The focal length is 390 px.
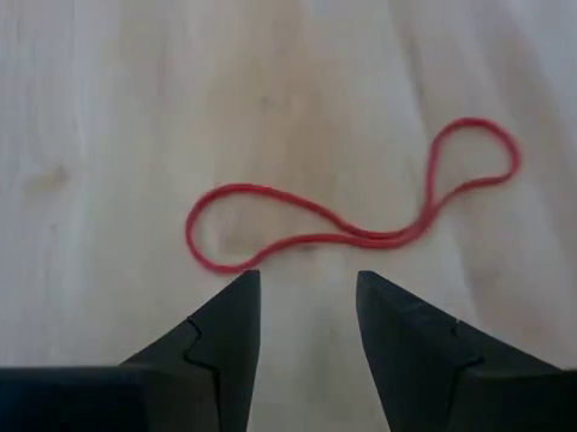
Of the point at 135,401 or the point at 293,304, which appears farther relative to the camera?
the point at 293,304

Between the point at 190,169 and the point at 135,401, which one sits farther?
the point at 190,169

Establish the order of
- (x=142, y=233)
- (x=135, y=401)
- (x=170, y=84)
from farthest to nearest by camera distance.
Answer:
(x=170, y=84) > (x=142, y=233) > (x=135, y=401)

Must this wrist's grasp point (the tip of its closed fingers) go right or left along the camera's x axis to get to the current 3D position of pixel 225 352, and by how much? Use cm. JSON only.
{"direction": "left", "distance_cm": 1.6}

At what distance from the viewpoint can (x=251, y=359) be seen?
86mm

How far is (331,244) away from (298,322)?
31mm

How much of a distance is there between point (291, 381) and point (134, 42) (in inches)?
5.71

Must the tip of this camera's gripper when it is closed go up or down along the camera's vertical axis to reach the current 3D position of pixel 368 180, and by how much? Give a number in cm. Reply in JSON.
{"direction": "up", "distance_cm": 3.4}

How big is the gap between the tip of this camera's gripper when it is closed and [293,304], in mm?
24

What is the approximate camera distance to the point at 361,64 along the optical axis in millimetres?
176

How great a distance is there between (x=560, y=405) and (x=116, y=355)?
0.368ft

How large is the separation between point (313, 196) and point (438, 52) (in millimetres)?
103

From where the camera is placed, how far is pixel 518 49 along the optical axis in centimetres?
20.0

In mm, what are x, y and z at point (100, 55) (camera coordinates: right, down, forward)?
(-76, -65, 154)

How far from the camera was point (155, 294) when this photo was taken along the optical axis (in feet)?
0.408

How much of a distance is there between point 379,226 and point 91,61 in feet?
0.428

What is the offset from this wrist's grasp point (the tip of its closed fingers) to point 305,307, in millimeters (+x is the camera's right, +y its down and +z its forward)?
(0, 11, 22)

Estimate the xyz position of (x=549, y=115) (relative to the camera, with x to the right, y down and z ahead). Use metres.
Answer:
(0.123, -0.047, 0.186)

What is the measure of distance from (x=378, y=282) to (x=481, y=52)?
0.155 m

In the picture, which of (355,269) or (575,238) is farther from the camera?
(575,238)

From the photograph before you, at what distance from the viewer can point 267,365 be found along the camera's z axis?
0.402 feet

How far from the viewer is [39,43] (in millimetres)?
151

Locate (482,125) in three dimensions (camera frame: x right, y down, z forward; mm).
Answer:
(86, -40, 176)

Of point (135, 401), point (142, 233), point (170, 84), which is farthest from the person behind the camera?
point (170, 84)

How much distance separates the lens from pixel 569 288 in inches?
6.04

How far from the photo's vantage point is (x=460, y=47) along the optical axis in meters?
0.192

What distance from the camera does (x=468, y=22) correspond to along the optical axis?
7.89 inches
